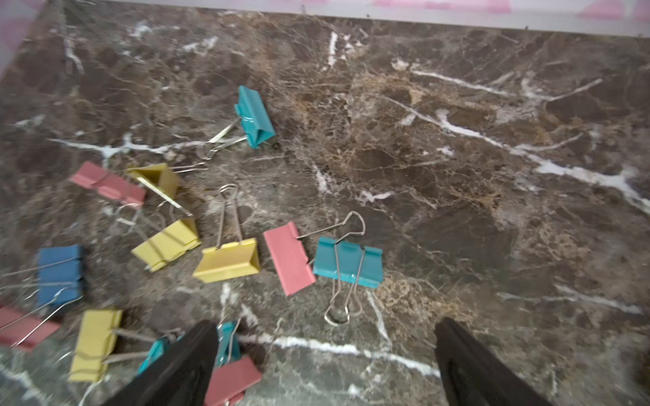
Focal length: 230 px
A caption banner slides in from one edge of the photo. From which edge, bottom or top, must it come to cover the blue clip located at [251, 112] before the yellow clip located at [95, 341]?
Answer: top
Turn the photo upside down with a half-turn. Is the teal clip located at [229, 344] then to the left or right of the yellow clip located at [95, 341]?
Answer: left
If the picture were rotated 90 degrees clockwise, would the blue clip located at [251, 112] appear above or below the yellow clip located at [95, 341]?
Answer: below
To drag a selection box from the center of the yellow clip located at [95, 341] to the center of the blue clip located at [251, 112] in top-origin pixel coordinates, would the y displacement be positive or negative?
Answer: negative
